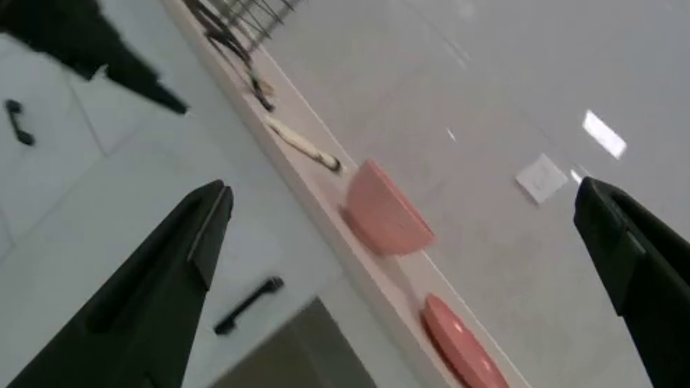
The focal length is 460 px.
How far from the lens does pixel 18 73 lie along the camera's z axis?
98.0 centimetres

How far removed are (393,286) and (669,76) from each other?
34.99 inches

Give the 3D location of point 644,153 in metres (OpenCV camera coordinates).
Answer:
(0.660, -0.090, 0.968)

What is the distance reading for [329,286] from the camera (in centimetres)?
53.8

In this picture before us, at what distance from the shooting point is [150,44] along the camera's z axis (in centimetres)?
80.2

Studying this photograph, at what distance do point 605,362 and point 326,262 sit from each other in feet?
2.34

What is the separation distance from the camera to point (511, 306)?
1006 mm

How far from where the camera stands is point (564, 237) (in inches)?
39.05

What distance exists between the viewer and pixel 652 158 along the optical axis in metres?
0.96

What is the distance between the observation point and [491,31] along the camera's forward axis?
119.9 centimetres

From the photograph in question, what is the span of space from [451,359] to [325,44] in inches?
45.34

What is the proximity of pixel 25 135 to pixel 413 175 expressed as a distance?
831mm

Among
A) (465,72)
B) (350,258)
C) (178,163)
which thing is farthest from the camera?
(465,72)

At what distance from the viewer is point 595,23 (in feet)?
3.56

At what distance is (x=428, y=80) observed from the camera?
4.074 feet

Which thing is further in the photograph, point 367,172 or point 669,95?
point 669,95

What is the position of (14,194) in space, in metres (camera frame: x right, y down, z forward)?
(-0.600, 0.001, 0.861)

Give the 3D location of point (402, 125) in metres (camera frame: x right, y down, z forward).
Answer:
(0.155, -0.185, 1.241)

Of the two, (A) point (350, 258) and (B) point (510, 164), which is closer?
(A) point (350, 258)

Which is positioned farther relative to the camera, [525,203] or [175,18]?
[525,203]

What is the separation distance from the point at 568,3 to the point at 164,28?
3.130 feet

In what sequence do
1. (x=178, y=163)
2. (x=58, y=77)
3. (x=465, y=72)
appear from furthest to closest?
(x=465, y=72), (x=58, y=77), (x=178, y=163)

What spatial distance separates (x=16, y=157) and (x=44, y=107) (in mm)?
108
